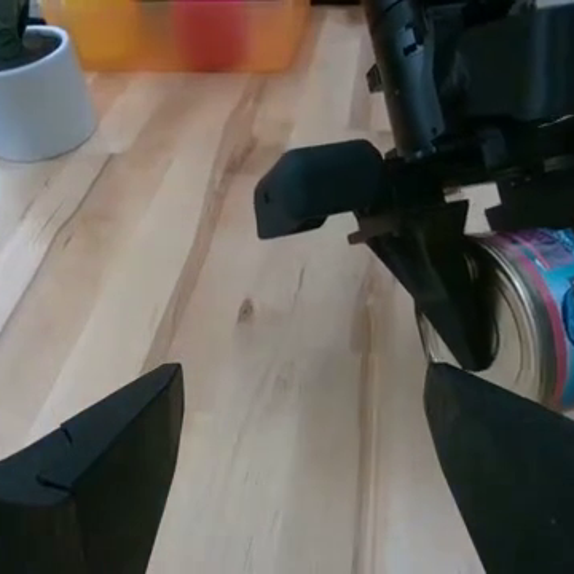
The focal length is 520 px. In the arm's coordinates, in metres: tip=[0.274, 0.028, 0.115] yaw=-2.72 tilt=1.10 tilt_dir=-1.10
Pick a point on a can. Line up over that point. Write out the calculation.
Can: pixel (555, 297)
Spot straight below the gripper: (315, 564)
Error right in the picture ≈ 0.092 m
Error up in the picture ≈ 0.065 m
Picture right, in the arm's axes = (cos(yaw), sin(yaw)) = (cos(-2.72), sin(-2.72)) = (-0.912, -0.409)
Picture up, in the arm's axes = (-sin(yaw), cos(yaw)) = (0.409, -0.912)
Move = error right × picture right + error up × picture up = 0.092 × (-0.912, -0.409) + 0.065 × (0.409, -0.912) = (-0.057, -0.097) m
Goal = tip + move = (0.274, 0.028) + (-0.057, -0.097) = (0.217, -0.069) m
Length of the move = √((-0.057)² + (-0.097)²) = 0.113 m
Lined up already (within 0.02 m)? 0.113 ≥ 0.02, so no
